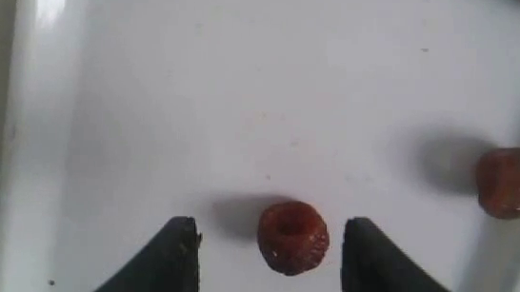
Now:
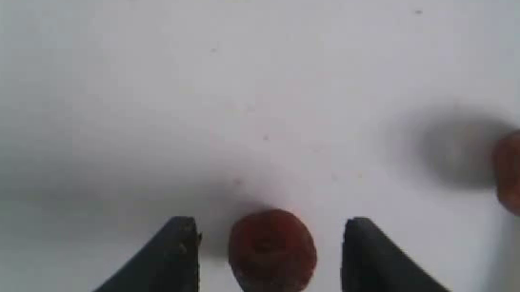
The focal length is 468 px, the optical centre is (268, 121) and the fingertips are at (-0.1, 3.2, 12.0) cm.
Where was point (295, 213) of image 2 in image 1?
[312, 205]
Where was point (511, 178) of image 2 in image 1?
[490, 186]
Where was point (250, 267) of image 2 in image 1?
[276, 245]
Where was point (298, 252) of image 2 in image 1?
[314, 236]
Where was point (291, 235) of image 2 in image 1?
[309, 222]
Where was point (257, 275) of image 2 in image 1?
[280, 252]
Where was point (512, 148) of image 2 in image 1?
[491, 163]
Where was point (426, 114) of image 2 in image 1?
[423, 131]
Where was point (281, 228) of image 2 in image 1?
[301, 216]
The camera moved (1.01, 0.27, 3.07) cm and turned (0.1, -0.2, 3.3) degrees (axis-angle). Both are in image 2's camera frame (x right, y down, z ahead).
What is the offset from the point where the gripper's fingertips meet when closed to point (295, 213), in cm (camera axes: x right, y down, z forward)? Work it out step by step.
In image 1: (312, 205)
Lens distortion: small
Without the rotation = (312, 205) rotated by (-0.1, 0.2, -3.3) degrees = (318, 203)
Parallax in x = 318 - 295 = 23 px
Pixels from centre = 318 - 268 = 50 px
Depth = (focal length * move right - pixels from centre * move ahead) / parallax = (468 * 1.01 - 50 * 3.07) / 23 = (472.68 - 153.5) / 23 = 319.18 / 23 = 13.9 cm
Right of the camera = (x - centre x) * depth / focal length = (295 - 268) * 13.9 / 468 = 0.8 cm
Down from the camera = (y - centre y) * depth / focal length = (213 - 121) * 13.9 / 468 = 2.7 cm
Offset = (right, down, depth) - fingertips = (0.8, 2.7, 13.9) - (-0.1, 3.2, 12.0) = (0.9, -0.5, 1.9) cm
Between the fingers? no
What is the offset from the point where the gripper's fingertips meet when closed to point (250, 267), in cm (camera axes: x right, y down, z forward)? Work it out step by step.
In image 1: (276, 245)
Lens distortion: small
Without the rotation = (276, 245) rotated by (-0.1, 0.2, -3.3) degrees = (285, 245)
Parallax in x = 285 - 250 = 35 px
Pixels from centre = 285 - 268 = 17 px
Depth = (focal length * move right - pixels from centre * move ahead) / parallax = (468 * 1.01 - 17 * 3.07) / 35 = (472.68 - 52.19) / 35 = 420.49 / 35 = 12.0 cm
Right of the camera = (x - centre x) * depth / focal length = (250 - 268) * 12.0 / 468 = -0.5 cm
Down from the camera = (y - centre y) * depth / focal length = (267 - 121) * 12.0 / 468 = 3.7 cm
Offset = (right, down, depth) - fingertips = (-0.5, 3.7, 12.0) - (-0.1, 3.2, 12.0) = (-0.4, 0.5, 0.0) cm
Between the fingers? yes
